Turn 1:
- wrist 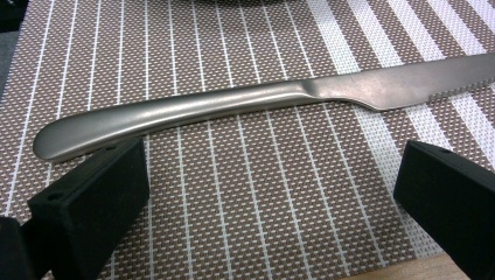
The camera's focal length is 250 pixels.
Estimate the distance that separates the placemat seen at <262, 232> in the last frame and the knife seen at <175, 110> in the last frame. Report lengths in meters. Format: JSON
{"value_m": 0.059}

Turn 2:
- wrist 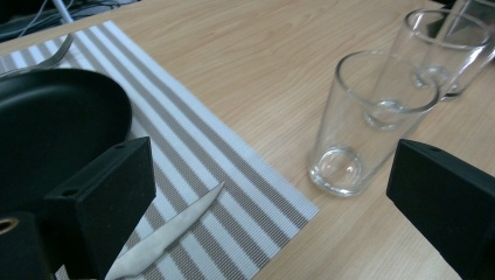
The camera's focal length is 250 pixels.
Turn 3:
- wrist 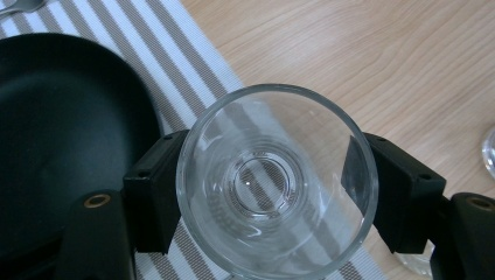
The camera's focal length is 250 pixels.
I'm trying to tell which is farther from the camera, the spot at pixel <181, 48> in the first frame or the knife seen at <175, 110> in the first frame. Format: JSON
{"value": "spot at pixel <181, 48> in the first frame"}

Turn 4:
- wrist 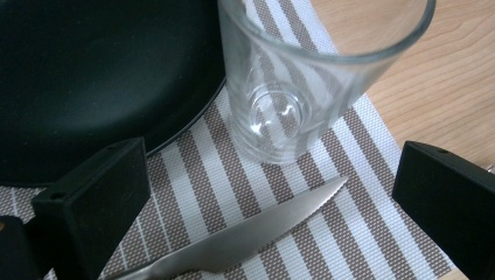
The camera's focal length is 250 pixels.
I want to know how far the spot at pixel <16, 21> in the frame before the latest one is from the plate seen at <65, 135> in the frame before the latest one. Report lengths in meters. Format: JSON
{"value_m": 0.133}

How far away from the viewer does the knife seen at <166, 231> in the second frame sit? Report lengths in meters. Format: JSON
{"value_m": 0.202}

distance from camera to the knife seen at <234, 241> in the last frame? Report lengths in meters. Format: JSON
{"value_m": 0.144}

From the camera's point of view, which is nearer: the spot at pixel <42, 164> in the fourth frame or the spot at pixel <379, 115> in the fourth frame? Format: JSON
{"value": "spot at pixel <42, 164> in the fourth frame"}

